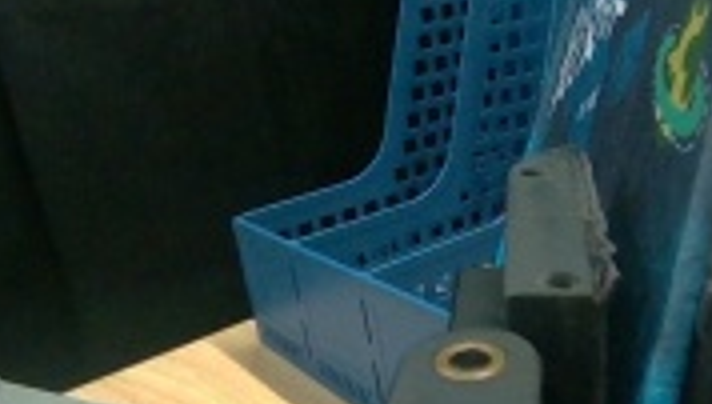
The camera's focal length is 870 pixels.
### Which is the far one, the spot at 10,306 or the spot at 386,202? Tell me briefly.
the spot at 10,306

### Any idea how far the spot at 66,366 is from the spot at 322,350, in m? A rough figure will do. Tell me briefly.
0.9m or so.

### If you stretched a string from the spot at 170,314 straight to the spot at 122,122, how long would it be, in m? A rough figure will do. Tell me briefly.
Best guess: 0.3m.

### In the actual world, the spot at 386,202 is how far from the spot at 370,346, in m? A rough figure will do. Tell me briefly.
About 0.2m, straight-line.

